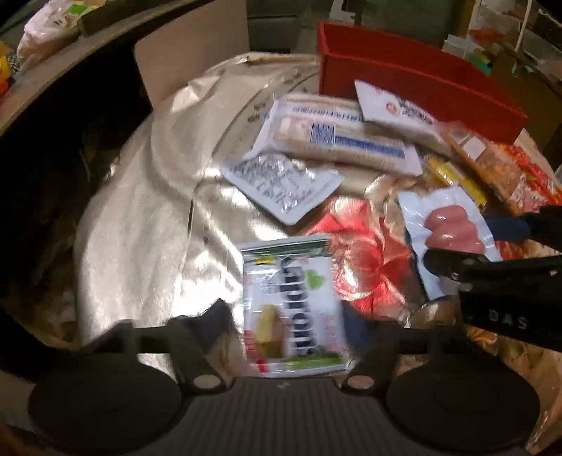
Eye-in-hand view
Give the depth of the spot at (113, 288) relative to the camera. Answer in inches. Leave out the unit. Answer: 6.3
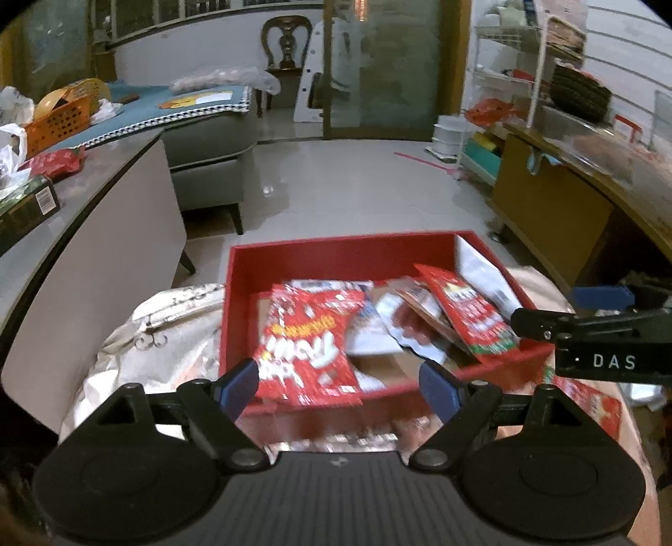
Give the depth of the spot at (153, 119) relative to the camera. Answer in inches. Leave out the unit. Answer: 23.0
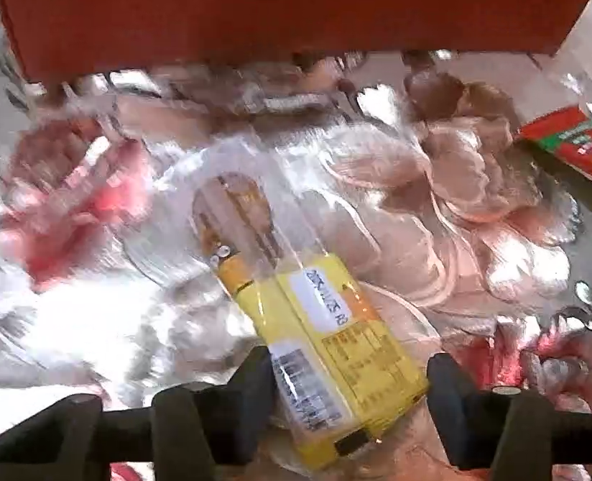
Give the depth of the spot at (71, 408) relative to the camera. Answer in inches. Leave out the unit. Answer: 3.6
